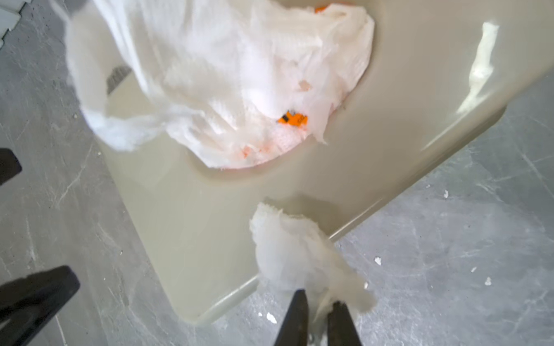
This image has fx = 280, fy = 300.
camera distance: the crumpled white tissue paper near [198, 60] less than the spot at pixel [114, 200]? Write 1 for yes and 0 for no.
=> 1
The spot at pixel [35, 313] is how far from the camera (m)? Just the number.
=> 0.133
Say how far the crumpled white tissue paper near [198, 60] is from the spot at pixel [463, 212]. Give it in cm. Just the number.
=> 16.8
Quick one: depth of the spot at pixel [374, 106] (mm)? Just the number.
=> 101
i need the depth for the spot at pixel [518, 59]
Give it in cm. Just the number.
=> 7.6
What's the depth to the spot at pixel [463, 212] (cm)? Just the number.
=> 16.3
